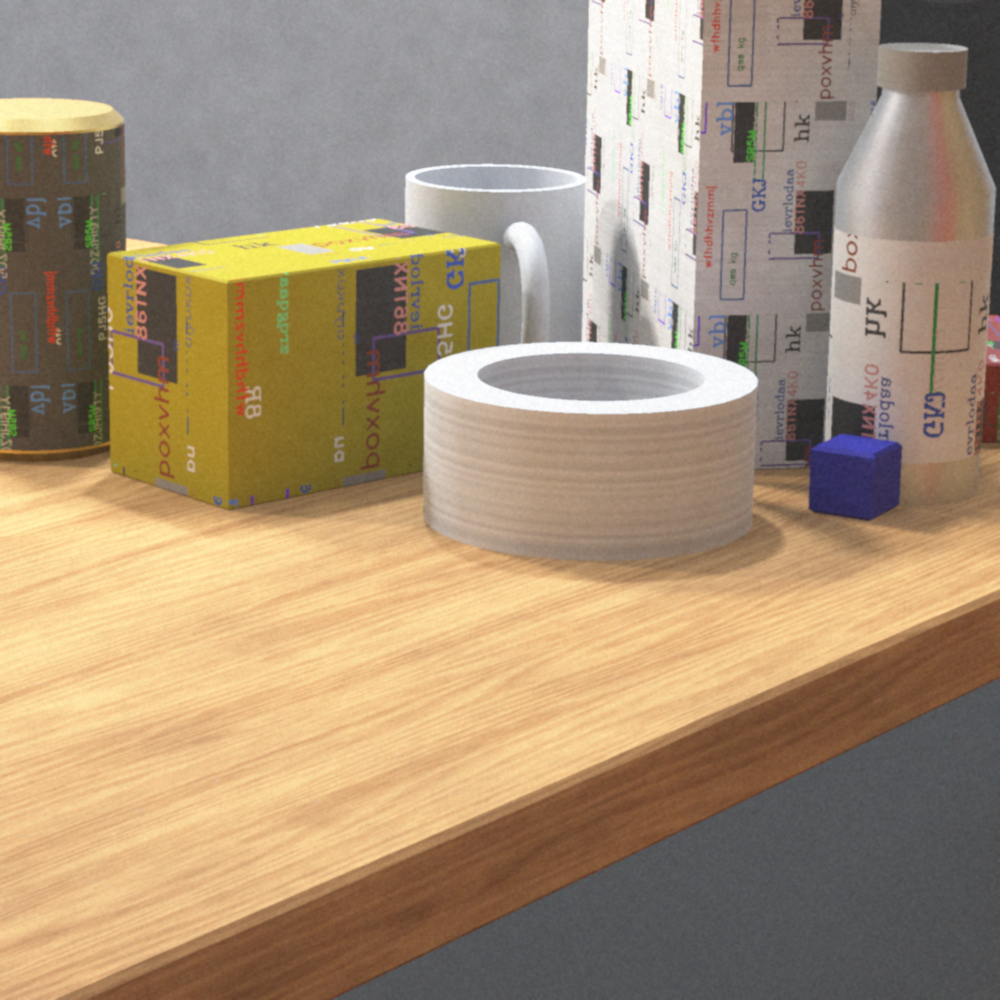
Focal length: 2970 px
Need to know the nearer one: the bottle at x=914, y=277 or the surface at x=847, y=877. the bottle at x=914, y=277
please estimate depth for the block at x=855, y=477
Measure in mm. 995 mm
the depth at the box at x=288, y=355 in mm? 1000 mm
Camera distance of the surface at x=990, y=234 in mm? 1011 mm
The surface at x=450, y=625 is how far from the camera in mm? 875 mm
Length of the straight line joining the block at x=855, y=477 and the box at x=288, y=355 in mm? 195 mm
